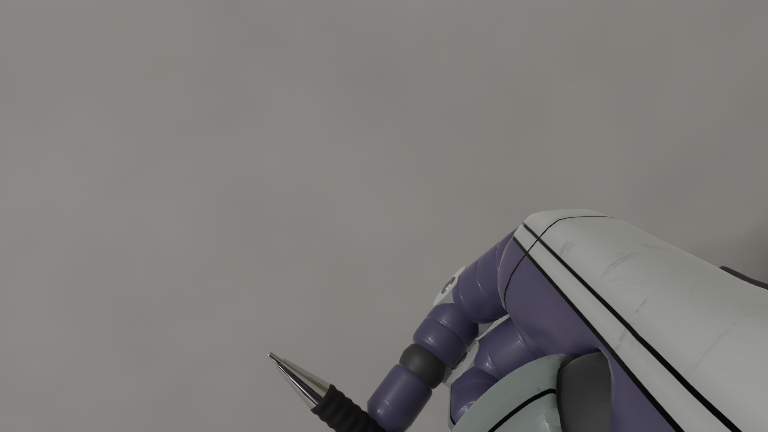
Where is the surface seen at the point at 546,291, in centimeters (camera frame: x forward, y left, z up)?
(10.1, -2.9, -1.4)

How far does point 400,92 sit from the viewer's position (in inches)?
10.18

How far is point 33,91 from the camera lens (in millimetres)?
229

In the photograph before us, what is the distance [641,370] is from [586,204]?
23.4 cm

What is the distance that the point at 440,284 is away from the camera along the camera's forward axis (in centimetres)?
28.3

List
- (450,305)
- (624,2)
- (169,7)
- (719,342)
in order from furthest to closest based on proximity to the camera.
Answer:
(624,2) > (169,7) > (450,305) > (719,342)

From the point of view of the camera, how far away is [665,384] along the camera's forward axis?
0.065 metres

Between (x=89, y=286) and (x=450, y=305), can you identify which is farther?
(x=89, y=286)

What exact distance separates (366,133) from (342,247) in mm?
55

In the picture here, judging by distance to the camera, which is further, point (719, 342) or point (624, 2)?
point (624, 2)

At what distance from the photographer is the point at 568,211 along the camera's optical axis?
0.405ft

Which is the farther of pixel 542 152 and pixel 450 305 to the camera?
pixel 542 152

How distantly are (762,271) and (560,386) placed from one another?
30.7 centimetres

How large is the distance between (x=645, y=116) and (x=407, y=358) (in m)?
0.201

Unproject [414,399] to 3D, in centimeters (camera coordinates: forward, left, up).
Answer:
(15.4, -0.8, -5.0)

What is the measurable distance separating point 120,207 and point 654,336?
231 mm

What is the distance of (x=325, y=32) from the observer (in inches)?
9.70

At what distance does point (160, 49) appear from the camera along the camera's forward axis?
0.235 meters

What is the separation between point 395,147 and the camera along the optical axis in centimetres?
26.4

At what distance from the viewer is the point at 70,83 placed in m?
0.231

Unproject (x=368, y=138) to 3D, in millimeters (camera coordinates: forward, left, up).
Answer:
(260, 7, 36)

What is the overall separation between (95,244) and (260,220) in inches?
2.83

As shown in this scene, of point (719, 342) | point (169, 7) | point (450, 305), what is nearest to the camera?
point (719, 342)
